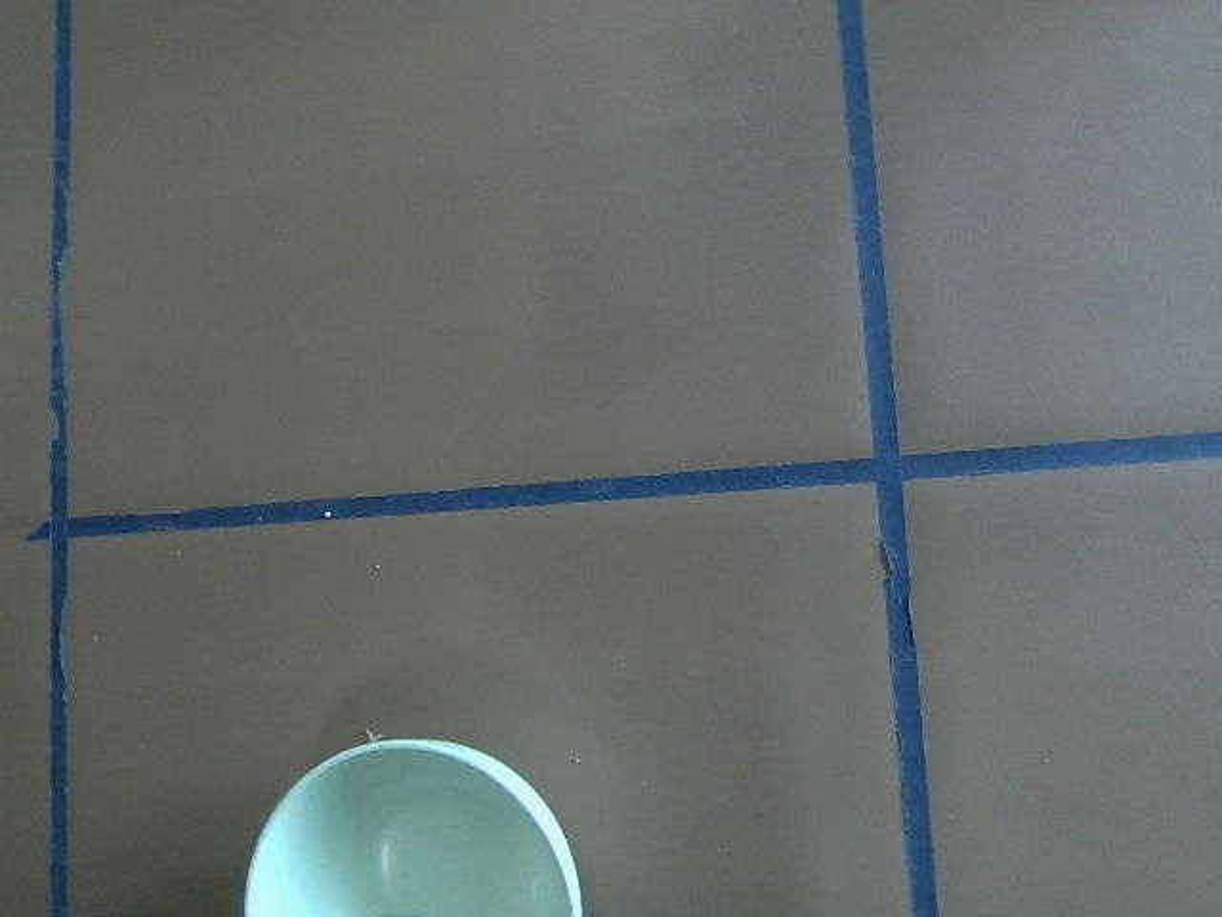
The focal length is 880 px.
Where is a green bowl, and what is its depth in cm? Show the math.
Location: (401, 826)
Edges: (264, 828), (558, 828)
Size in the image = 558 - 264 = 294 px
True size ≈ 11.7 cm
Distance from the camera = focal length × true size / size in the image = 880 × 11.7 / 294 = 35.0 cm
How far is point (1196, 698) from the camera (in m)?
0.336
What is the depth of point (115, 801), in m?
0.427
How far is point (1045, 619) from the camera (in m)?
0.348
